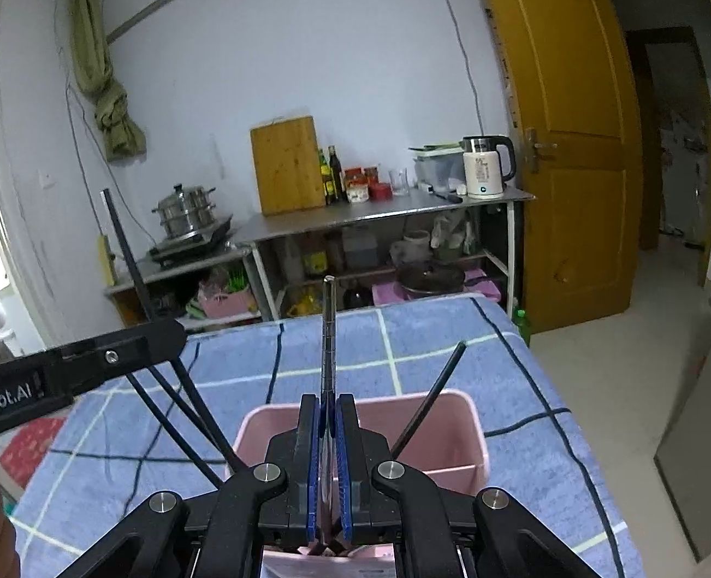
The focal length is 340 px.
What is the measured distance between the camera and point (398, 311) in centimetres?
55.7

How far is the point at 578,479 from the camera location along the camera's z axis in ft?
0.736

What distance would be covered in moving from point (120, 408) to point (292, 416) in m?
0.415

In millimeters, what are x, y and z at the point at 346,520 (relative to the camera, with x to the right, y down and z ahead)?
(-1, 52, 62)

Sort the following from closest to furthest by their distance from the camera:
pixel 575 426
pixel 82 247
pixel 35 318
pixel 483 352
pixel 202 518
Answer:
pixel 202 518 < pixel 575 426 < pixel 483 352 < pixel 35 318 < pixel 82 247

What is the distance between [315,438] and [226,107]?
1.703 m

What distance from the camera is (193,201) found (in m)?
1.274

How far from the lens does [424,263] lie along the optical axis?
145.8 centimetres

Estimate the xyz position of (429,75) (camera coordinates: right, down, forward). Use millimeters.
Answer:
(376, -1031, 1359)

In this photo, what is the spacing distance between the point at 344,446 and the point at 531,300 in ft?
5.239

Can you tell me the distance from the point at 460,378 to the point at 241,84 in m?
1.594

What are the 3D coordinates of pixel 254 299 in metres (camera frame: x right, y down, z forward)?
(-0.401, 0.037, 1.304)

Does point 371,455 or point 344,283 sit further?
point 344,283

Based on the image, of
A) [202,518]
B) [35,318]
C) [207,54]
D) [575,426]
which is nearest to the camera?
[202,518]

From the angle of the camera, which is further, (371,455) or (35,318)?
(35,318)

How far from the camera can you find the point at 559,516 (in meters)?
0.201

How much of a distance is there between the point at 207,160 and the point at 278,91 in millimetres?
488

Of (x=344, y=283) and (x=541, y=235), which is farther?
(x=344, y=283)

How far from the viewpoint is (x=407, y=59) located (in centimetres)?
132.5

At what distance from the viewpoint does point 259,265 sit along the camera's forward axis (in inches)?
49.16

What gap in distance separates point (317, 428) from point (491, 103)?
179.1 centimetres

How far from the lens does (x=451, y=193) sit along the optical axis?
52.01 inches

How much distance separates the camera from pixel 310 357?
487 mm
